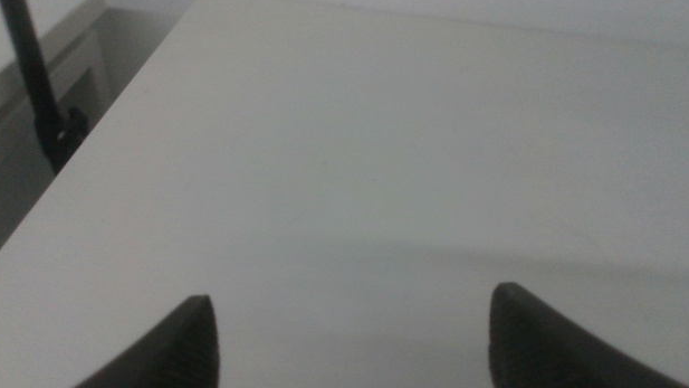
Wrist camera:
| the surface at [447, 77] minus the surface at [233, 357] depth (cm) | 23.6 |
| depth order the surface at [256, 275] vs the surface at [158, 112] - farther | surface at [158, 112] |
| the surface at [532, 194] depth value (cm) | 35.3 |
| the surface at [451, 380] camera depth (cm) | 24.1 |
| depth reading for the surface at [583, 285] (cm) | 29.1 |
